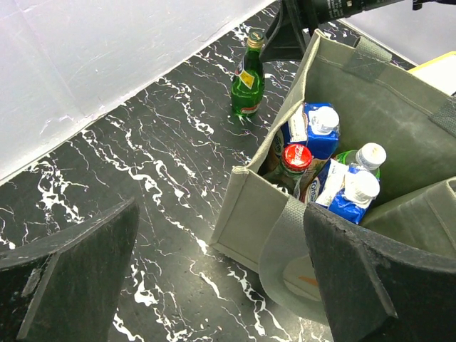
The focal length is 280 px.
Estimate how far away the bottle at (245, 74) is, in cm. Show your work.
Physical size ≈ 5.4 cm
Endpoints: (235, 74), (263, 74)
Size in the image = 263 − 235 = 28 px
Distance from the camera = focal length × physical size / size in the image = 280 × 5.4 / 28 = 54.0 cm
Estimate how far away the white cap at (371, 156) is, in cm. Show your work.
Physical size ≈ 3.0 cm
Endpoints: (362, 147), (380, 165)
Size in the image = √((380 − 362)² + (165 − 147)²) = 25 px
Distance from the camera = focal length × physical size / size in the image = 280 × 3.0 / 25 = 33.6 cm
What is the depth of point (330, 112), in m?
0.334
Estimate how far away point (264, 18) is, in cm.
78.3
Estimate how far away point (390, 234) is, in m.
0.320
